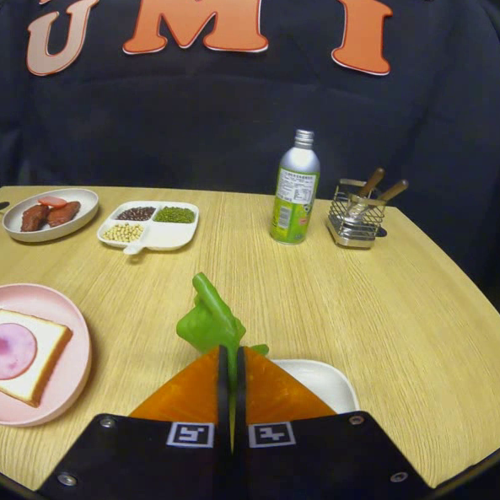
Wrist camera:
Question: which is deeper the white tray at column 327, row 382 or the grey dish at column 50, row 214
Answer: the grey dish

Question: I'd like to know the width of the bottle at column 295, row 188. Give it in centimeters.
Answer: around 6.5 cm

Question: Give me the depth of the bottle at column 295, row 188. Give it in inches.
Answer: around 16.3 in

